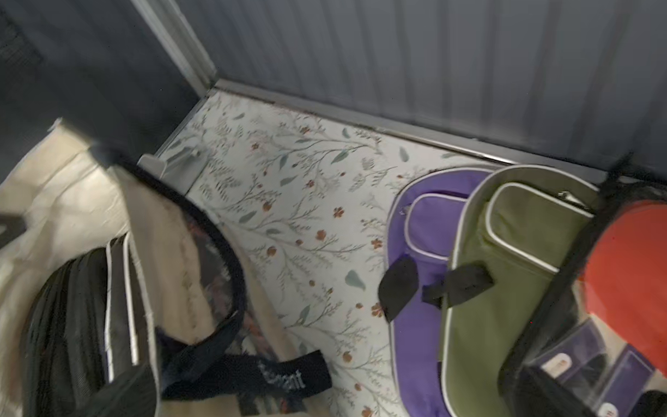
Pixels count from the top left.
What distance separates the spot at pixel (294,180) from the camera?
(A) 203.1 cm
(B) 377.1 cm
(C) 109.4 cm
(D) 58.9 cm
(D)
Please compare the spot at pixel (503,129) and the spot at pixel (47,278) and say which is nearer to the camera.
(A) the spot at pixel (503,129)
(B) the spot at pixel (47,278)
(B)
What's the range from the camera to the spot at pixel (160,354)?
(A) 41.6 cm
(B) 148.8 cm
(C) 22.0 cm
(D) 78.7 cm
(C)
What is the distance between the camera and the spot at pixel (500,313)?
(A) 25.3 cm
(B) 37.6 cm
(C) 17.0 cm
(B)
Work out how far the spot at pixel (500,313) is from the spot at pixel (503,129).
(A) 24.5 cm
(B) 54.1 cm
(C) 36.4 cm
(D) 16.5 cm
(A)
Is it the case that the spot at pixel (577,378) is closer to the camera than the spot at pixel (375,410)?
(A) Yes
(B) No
(A)
